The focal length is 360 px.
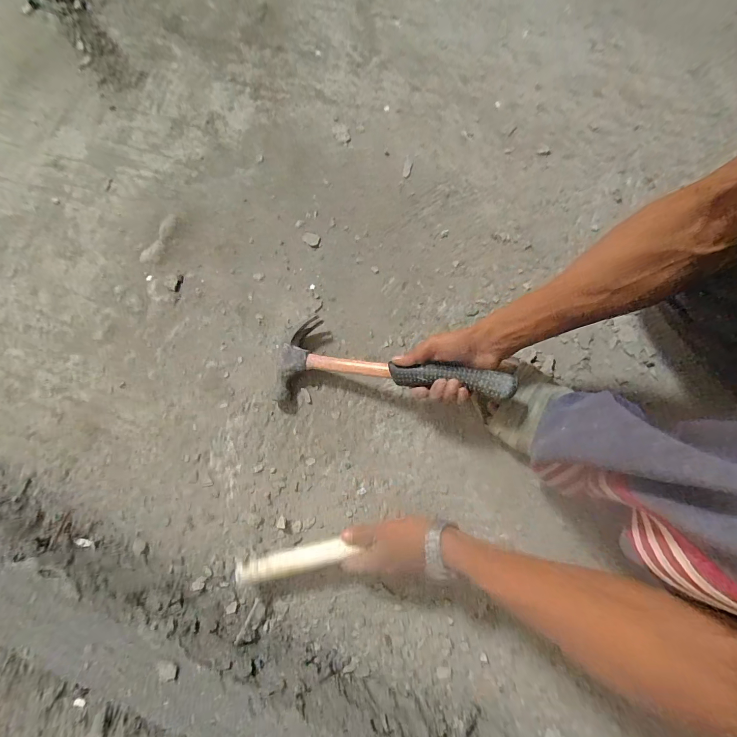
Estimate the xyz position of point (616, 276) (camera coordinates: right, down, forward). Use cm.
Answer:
(24.1, -9.0, 34.8)

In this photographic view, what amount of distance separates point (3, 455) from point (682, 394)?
0.97 metres

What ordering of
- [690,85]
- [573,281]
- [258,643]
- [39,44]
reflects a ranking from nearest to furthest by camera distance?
[573,281]
[258,643]
[690,85]
[39,44]

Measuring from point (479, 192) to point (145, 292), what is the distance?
573 mm

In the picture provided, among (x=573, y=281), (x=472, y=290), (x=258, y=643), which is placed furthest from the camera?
(x=472, y=290)

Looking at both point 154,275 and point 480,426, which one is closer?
point 480,426

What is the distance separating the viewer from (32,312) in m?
0.57

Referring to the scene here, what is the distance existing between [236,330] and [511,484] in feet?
1.52

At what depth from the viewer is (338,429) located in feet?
1.68

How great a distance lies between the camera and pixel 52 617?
0.41 m

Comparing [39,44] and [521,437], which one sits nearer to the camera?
[521,437]

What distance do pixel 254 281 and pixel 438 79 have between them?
0.50 meters

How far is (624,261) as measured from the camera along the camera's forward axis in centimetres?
34.1

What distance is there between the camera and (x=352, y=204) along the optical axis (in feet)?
1.98

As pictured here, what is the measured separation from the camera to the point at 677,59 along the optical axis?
657 mm

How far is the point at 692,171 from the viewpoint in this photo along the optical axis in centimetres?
59.4

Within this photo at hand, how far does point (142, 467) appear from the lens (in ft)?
1.67

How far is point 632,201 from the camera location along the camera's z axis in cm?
58.7

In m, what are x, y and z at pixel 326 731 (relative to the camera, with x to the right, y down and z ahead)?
(-0.045, 0.385, 0.379)

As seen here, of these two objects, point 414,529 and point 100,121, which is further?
point 100,121

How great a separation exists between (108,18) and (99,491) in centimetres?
89.5

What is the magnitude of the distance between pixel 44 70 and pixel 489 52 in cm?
84.8

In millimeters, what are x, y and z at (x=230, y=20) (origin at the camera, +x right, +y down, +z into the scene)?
(-259, -653, 668)
